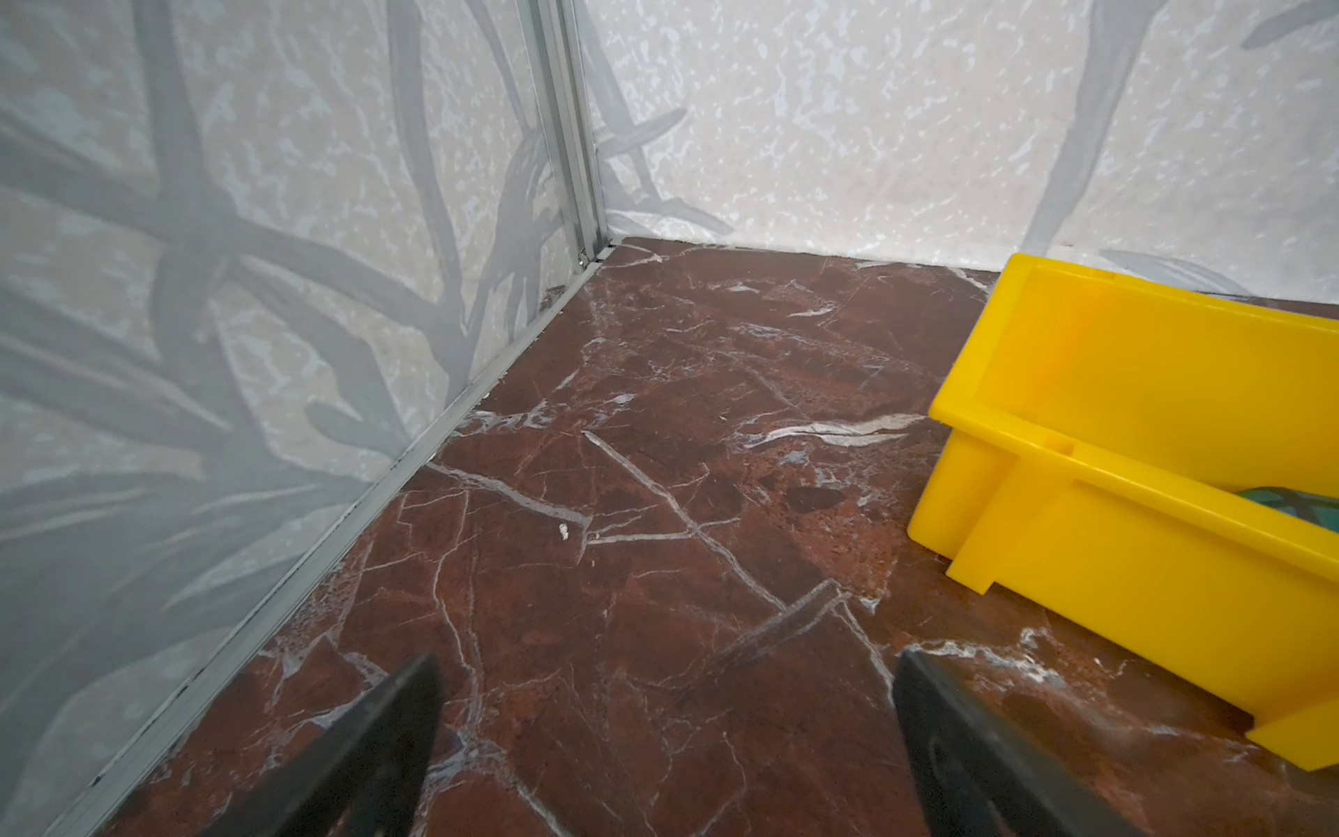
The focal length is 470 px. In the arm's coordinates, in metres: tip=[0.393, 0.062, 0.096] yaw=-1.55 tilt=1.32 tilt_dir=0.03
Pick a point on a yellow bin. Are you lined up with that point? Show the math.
Yellow bin: pixel (1127, 399)
Going straight down, the gripper lands at: (685, 794)
Gap right in the image ~ 0.205 m
Gap up in the image ~ 0.123 m
Image right, in the arm's axes = (cos(yaw), sin(yaw)) = (cos(-1.55), sin(-1.55)) = (0.021, -1.000)
Image up, in the arm's axes = (-sin(yaw), cos(yaw)) = (1.000, 0.021)
Move = gap right * image right + gap up * image up = 0.205 * (0.021, -1.000) + 0.123 * (1.000, 0.021) = (0.127, -0.202) m
Goal = tip + move = (0.393, 0.062) + (0.127, -0.202) = (0.520, -0.140) m
Distance to move = sqrt(0.127**2 + (-0.202)**2) = 0.239 m
Lined up (within 0.02 m)? 0.239 >= 0.02, so no
